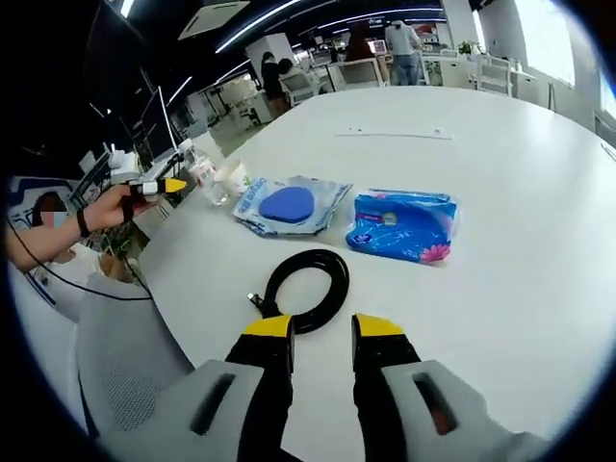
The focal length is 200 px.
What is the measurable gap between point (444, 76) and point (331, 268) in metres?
3.164

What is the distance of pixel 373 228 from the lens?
0.802 feet

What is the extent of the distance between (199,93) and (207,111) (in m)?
0.571

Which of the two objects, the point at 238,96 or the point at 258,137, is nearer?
the point at 258,137

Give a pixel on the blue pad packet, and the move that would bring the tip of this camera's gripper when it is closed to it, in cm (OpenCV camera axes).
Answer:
(289, 205), offset (-5.6, -8.9, 20.4)

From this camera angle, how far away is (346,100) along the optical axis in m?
0.739

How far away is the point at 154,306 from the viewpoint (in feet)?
0.998

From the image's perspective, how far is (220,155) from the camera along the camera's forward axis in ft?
6.496

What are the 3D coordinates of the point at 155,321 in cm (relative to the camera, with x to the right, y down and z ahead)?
(-31.5, 18.9, 27.1)

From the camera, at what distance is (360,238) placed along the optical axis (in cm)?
24.1

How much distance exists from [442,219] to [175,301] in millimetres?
431

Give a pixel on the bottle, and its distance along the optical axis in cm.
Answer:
(204, 178), 39.2 cm

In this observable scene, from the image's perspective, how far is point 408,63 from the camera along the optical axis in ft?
5.666

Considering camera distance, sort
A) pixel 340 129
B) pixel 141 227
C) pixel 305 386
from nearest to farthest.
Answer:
pixel 305 386, pixel 340 129, pixel 141 227

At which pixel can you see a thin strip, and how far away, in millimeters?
(395,133), 413 millimeters

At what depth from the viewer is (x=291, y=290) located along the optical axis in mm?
235

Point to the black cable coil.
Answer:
(308,284)

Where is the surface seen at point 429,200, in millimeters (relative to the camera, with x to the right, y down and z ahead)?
(144, -32, 228)

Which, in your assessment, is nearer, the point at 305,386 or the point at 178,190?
the point at 305,386

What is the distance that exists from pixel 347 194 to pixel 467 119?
433 mm

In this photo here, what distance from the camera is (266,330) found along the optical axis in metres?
0.088

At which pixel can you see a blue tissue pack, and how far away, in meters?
(404, 224), 0.233 meters
